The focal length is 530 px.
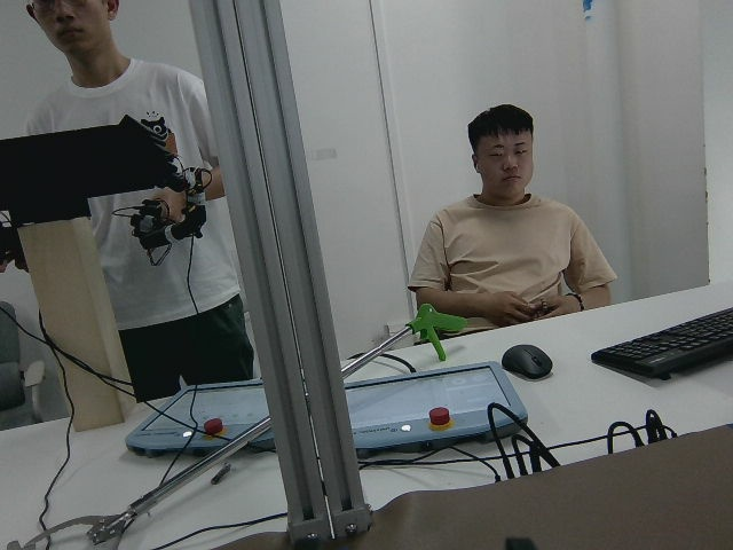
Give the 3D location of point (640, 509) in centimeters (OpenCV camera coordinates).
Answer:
(22.1, 19.0, 42.5)

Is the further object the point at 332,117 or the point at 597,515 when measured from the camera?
the point at 332,117

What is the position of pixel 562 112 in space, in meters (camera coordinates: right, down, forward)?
(0.908, -0.742, 2.447)

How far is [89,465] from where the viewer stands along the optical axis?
0.86 m

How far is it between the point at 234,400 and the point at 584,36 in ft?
6.84

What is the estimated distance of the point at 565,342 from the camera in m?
1.08

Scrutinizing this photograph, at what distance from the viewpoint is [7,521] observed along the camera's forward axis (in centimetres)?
73.9

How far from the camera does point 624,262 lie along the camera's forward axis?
7.564ft

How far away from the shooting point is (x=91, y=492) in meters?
0.78

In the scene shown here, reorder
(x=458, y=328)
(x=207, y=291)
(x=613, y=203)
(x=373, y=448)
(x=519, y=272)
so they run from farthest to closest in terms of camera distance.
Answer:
1. (x=613, y=203)
2. (x=519, y=272)
3. (x=207, y=291)
4. (x=458, y=328)
5. (x=373, y=448)

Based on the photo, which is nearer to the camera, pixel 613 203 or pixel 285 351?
pixel 285 351

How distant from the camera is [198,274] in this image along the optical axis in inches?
53.13

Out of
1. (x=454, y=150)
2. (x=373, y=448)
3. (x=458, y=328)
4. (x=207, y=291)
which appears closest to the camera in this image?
(x=373, y=448)

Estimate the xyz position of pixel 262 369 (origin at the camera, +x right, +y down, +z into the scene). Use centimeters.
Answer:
(-8.0, 7.4, 40.4)

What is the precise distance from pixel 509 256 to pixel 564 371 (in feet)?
2.28

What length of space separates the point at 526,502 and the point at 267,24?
0.44m

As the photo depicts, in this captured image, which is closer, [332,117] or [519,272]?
[519,272]

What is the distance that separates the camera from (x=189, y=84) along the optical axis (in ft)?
4.18

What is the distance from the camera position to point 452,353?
111.0 cm

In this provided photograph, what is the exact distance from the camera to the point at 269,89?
0.38 metres

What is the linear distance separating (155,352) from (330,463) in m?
1.09

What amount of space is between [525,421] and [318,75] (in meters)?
1.90

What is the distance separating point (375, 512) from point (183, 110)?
1104 mm
